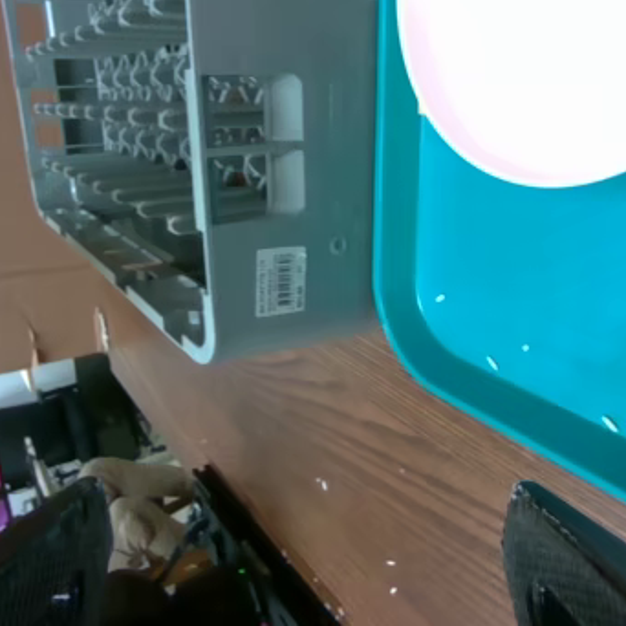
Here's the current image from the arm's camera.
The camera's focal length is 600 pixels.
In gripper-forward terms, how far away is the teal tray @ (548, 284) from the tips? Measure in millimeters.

About 140 mm.

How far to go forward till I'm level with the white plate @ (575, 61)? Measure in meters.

Close to 0.143 m.

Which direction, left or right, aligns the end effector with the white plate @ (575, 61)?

Confirmed: right.

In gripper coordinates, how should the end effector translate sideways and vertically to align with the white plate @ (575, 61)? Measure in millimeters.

It's 91 mm to the right and 60 mm up.

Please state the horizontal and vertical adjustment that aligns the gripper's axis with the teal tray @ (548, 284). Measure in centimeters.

The sideways and vertical offset from the gripper's axis to the teal tray @ (548, 284) is 9.4 cm to the right and 2.1 cm down.

